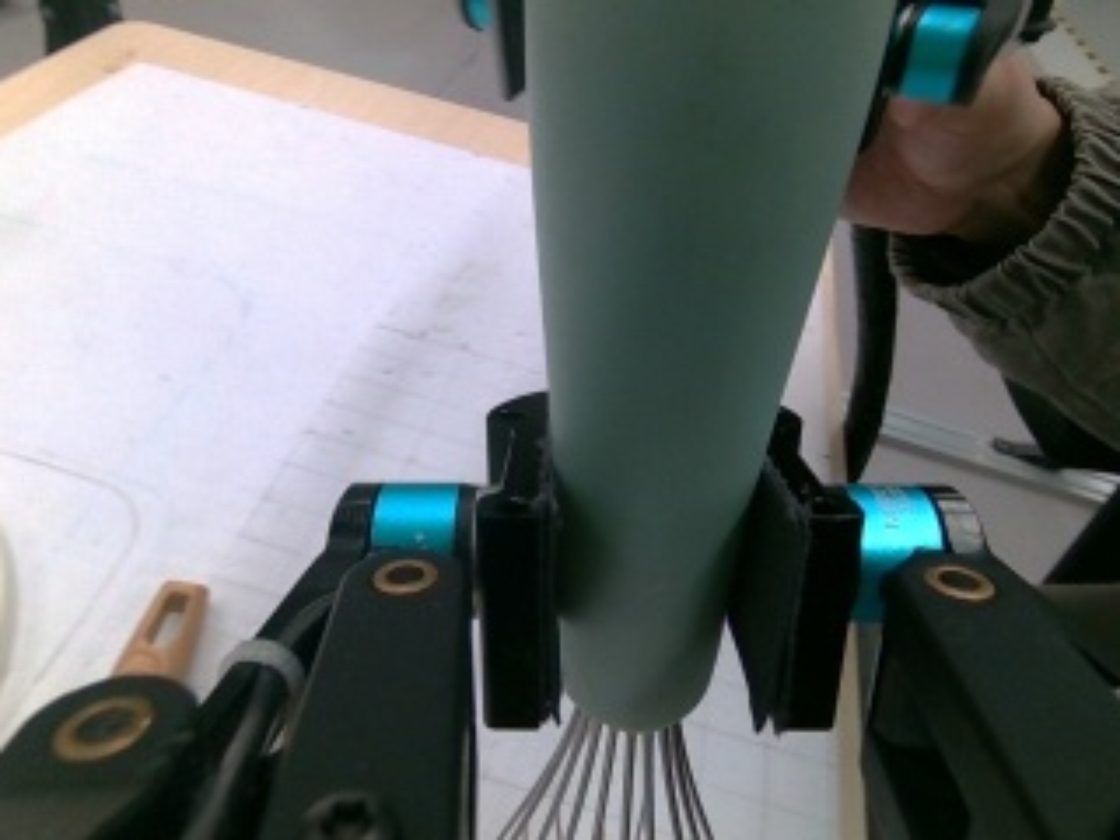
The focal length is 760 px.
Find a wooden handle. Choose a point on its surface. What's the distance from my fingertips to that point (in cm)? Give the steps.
Where the fingertips would meet: pixel (628, 469), depth ≈ 11.4 cm
Wooden handle: pixel (159, 649), depth ≈ 24.6 cm
Forward = object depth - fingertip depth = 24.6 - 11.4 = 13.2 cm
Right of the fingertips ≈ -14.1 cm
Down from the fingertips ≈ 6.8 cm
Straight-line distance = sqrt(forward^2 + right^2 + down^2) = sqrt(13.2^2 + (-14.1)^2 + 6.8^2) = 20.5 cm
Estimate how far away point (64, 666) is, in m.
0.252
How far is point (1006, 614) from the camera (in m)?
0.066
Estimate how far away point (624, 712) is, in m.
0.107
